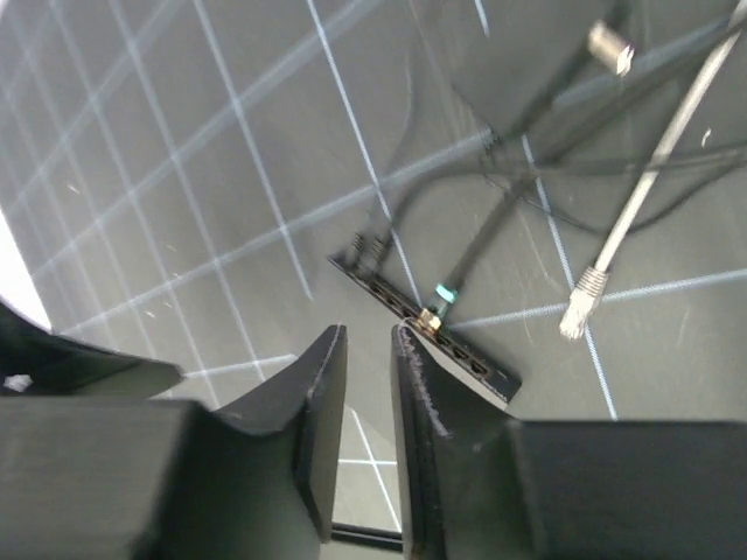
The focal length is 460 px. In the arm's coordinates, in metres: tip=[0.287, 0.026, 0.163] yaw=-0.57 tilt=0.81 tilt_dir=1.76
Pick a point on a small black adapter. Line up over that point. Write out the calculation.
Small black adapter: at (511, 72)
Going straight down, the gripper lands at: (523, 244)
Error right in the image ≈ -0.016 m
Error up in the image ≈ 0.093 m
Image right, in the arm's axes = (cos(yaw), sin(yaw)) = (cos(-0.57), sin(-0.57)) = (0.842, -0.540)
Image up, in the arm's axes = (-sin(yaw), cos(yaw)) = (0.540, 0.842)
Move = error right * image right + error up * image up = -0.016 * (0.842, -0.540) + 0.093 * (0.540, 0.842) = (0.037, 0.087) m
Target = tip + move = (0.287, 0.026) + (0.037, 0.087) = (0.324, 0.113) m
Length of the move = sqrt(0.037^2 + 0.087^2) = 0.095 m
Lined up before the move (within 0.02 m)? 0.095 >= 0.02, so no
